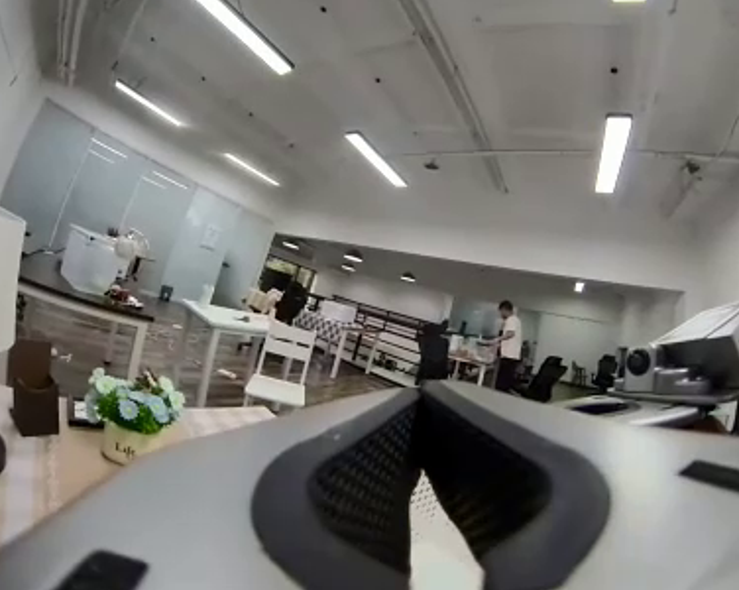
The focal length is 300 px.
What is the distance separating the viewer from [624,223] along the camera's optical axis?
3.148 metres

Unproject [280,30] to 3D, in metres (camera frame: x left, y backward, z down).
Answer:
(1.093, -2.410, -2.758)

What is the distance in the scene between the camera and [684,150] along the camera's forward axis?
1.753 m

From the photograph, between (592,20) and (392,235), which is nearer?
(592,20)

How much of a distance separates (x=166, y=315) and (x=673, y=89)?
665.6cm

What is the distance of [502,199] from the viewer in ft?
13.669

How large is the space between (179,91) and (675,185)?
25.480 ft

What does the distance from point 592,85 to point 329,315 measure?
4.301 meters

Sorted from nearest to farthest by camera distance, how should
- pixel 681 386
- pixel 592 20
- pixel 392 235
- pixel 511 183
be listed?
pixel 681 386 → pixel 592 20 → pixel 511 183 → pixel 392 235

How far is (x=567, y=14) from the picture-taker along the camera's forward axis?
1207 millimetres

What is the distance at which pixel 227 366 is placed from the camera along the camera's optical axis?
129.73 inches

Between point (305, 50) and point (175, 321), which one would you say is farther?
point (175, 321)

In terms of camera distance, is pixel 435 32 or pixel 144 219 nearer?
pixel 435 32

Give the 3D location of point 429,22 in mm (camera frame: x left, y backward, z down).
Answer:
(-382, -1615, -2025)

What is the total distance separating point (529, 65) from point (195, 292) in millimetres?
6270

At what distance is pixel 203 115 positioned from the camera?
4.628 meters

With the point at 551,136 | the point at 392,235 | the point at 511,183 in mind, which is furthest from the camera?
the point at 392,235

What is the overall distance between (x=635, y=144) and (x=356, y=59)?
313.6 cm

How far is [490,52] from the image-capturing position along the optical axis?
1853mm

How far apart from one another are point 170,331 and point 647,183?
6.455 meters

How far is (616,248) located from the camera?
3197 mm

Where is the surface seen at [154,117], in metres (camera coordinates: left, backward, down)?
(3.835, -4.065, -2.818)

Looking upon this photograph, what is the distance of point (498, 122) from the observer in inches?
107.47
